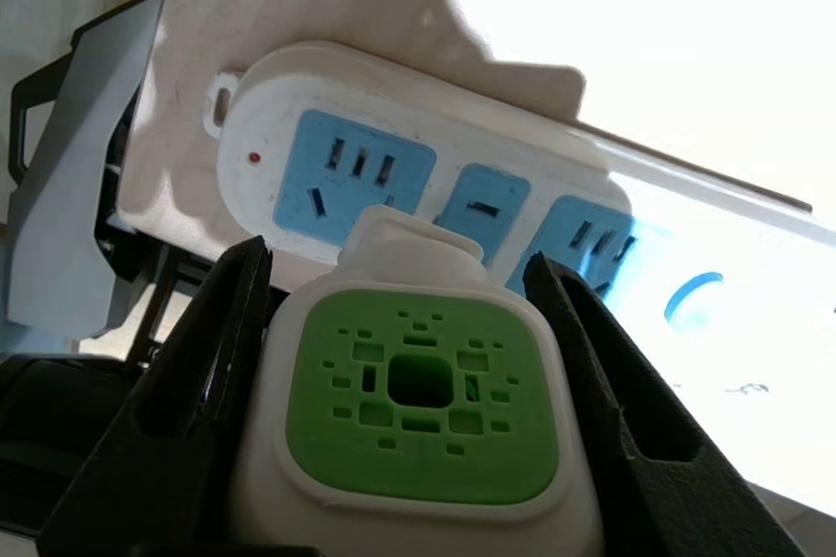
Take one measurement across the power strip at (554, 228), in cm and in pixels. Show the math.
Real size ≈ 17.1 cm
Edge pixels: (208, 113), (799, 310)
Apparent size = sqrt((799 - 208)^2 + (310 - 113)^2) = 623 px
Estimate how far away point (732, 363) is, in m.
0.174
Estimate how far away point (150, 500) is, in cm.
7.0
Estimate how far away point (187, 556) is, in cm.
6.1
